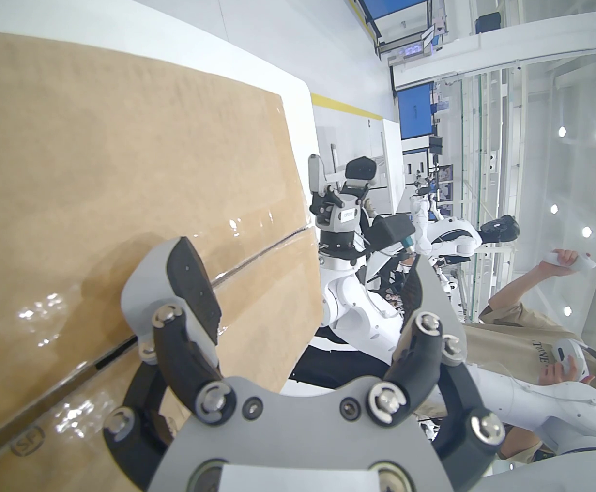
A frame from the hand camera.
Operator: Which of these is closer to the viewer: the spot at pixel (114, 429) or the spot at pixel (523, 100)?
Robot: The spot at pixel (114, 429)
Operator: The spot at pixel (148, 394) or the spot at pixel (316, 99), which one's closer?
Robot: The spot at pixel (148, 394)
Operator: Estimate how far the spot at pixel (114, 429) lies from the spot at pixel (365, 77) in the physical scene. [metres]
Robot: ~4.647 m
